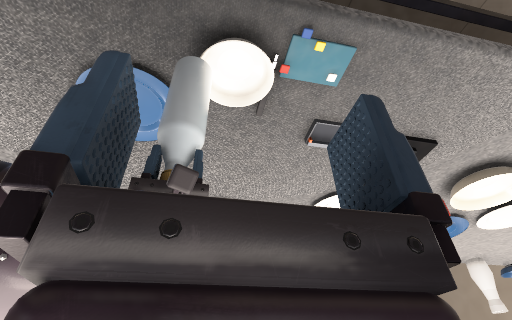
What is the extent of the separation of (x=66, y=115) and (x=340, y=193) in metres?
0.110

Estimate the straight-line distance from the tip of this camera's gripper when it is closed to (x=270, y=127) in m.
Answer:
0.642

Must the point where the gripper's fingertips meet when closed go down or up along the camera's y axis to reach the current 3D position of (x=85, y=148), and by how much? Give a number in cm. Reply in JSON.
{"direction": "down", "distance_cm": 2.0}

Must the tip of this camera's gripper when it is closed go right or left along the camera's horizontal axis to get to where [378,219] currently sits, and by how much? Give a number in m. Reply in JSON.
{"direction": "right", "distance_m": 0.037}

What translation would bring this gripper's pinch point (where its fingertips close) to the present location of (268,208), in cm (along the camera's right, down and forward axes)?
(0.8, 3.6, -5.9)

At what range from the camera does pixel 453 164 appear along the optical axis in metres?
0.923

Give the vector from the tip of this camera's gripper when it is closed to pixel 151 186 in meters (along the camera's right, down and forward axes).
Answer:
(-0.122, 0.056, 0.213)

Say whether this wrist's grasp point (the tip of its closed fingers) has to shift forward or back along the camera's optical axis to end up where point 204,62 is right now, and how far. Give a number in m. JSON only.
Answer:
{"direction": "forward", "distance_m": 0.375}

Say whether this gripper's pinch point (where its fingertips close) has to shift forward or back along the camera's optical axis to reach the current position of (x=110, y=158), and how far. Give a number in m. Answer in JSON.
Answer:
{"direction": "back", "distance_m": 0.033}

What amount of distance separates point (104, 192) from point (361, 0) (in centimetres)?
148.0

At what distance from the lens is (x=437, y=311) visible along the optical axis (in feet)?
0.205

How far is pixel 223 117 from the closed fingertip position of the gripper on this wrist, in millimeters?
616

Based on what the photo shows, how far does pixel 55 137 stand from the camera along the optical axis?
0.076m

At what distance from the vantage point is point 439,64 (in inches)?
24.61

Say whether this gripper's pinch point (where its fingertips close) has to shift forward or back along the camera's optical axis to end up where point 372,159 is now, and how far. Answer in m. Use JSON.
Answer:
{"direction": "back", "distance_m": 0.021}

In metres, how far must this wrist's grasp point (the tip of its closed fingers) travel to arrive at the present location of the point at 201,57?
0.458

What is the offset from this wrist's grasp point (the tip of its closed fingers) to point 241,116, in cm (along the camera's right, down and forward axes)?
(-3.3, -8.9, 60.3)

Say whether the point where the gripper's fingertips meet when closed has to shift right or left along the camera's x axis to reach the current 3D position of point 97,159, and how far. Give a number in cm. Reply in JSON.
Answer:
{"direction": "left", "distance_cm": 4.3}

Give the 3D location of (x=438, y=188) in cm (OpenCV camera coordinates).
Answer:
(67.3, 10.5, 103.9)

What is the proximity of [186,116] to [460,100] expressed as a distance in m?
0.690
